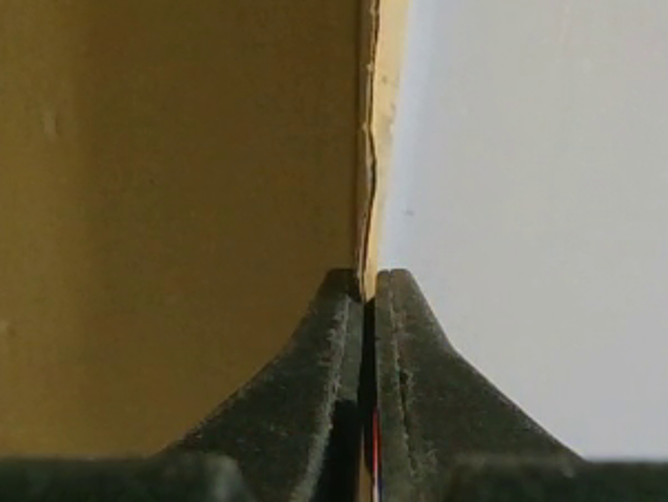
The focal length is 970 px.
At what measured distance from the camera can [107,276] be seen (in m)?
0.202

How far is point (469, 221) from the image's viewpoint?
0.647 metres

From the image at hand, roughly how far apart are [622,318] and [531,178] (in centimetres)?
11.2

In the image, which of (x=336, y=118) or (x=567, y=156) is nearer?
(x=336, y=118)

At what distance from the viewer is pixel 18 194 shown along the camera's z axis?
0.202 meters

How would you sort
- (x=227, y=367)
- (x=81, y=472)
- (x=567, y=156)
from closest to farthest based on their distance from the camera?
(x=81, y=472) → (x=227, y=367) → (x=567, y=156)

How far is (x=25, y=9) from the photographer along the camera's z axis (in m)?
0.187

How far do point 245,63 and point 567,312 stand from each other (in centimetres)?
50.4

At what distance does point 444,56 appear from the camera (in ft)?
1.974

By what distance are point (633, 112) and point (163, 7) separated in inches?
17.54

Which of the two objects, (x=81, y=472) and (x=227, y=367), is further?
(x=227, y=367)

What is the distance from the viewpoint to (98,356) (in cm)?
21.0

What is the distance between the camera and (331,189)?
178 mm

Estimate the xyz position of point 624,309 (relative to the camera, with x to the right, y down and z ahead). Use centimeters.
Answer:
(19.1, 3.8, 63.0)

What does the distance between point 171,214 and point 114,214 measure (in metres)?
0.013

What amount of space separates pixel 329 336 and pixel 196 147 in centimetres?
8.5

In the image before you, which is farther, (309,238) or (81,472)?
(309,238)

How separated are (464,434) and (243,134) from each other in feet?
0.360

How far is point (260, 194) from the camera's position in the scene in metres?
0.184

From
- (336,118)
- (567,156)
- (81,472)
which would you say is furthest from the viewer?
(567,156)

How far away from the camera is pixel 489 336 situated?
0.680m

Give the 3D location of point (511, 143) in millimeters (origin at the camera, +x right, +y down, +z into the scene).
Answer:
(114, -69, 610)

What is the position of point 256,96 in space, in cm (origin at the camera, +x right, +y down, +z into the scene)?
(-1.4, -2.9, 18.1)
